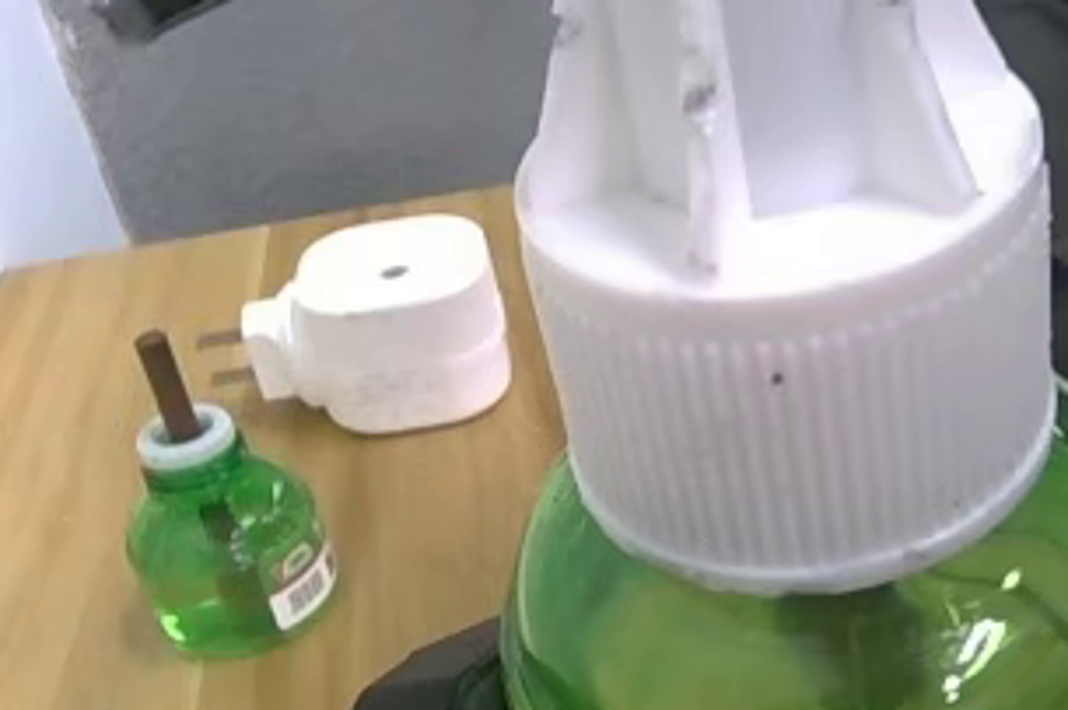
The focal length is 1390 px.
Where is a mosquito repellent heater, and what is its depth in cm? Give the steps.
Location: (393, 327)
Opposite edges: (246, 353), (501, 306)
Apparent size = √((501 − 246)² + (353 − 306)²) = 259 px
True size ≈ 7.5 cm
Distance from the camera = focal length × true size ÷ apparent size = 1390 × 7.5 ÷ 259 = 40.3 cm
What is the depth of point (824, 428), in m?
0.07
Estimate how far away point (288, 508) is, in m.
0.32
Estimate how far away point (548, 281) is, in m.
0.07
